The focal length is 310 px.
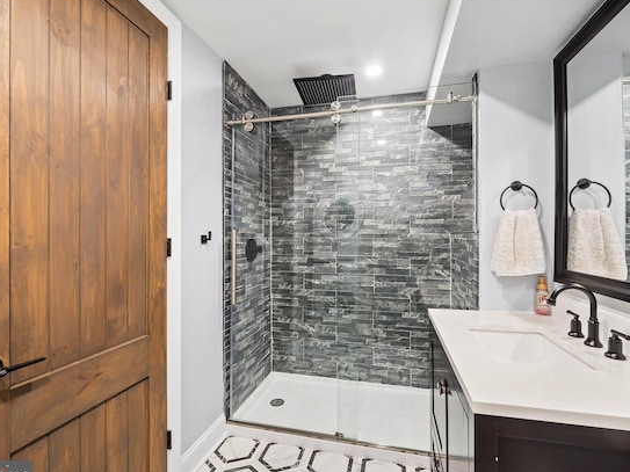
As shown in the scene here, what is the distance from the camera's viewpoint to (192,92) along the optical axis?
177cm

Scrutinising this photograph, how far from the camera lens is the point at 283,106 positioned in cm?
277

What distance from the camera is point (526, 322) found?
1.48m

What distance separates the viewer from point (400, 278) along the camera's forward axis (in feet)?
8.00

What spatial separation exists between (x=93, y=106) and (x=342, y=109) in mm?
1338

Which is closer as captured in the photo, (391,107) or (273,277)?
(391,107)

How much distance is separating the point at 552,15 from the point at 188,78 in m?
1.78

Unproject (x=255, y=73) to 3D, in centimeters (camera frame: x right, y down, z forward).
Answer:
(-42, -117, 226)

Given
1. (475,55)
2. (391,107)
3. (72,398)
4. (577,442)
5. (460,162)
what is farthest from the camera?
(460,162)

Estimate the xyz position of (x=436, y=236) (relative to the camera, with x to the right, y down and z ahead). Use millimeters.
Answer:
(956, 1, 2395)

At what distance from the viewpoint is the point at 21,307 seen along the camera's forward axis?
0.99 metres

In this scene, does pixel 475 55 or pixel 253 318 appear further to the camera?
pixel 253 318

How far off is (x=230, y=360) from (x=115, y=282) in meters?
1.09

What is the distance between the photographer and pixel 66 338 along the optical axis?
1.13 m

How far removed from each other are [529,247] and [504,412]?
1.11m

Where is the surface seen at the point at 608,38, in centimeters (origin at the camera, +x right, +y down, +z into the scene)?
(122, -82, 126)

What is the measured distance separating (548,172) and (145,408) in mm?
2373

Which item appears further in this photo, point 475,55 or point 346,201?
point 346,201

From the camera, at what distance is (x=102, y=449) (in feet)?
4.11

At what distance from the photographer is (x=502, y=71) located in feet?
5.60

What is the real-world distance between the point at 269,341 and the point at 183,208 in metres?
1.24

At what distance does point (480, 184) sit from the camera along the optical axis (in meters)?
1.73

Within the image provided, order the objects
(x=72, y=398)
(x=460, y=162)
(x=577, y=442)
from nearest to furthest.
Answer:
(x=577, y=442) < (x=72, y=398) < (x=460, y=162)
